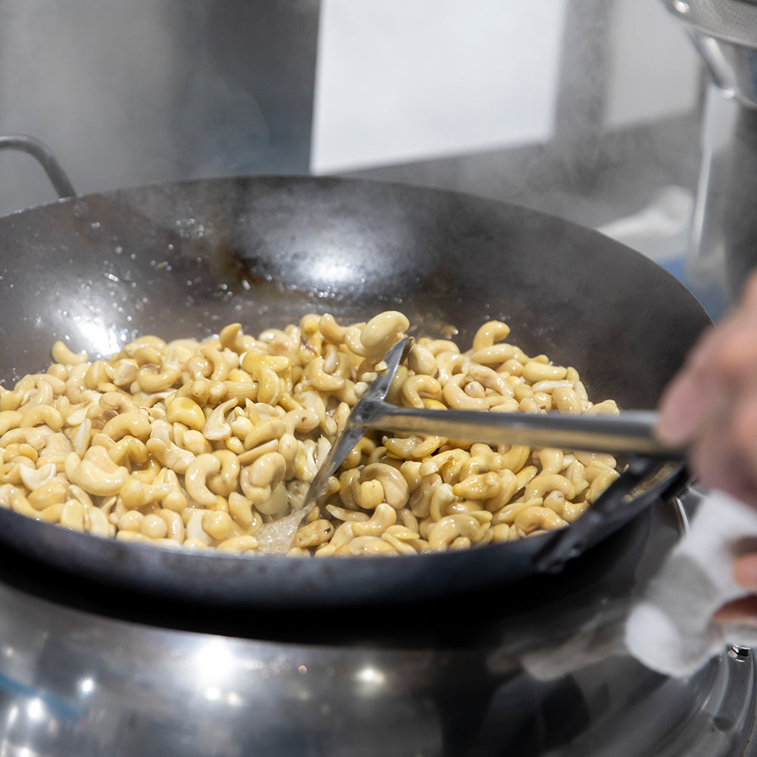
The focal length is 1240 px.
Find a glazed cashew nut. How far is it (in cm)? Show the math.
Location: (94, 476)
Opposite edges: (65, 465), (123, 485)
Apparent size = sqrt((123 - 65)**2 + (485 - 465)**2) = 61 px
Physical size ~ 3.2 cm
Depth = focal length * physical size / apparent size = 1240 * 3.2 / 61 = 65.0 cm
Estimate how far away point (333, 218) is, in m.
0.87
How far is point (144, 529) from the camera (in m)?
0.64
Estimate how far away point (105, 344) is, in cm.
82.5
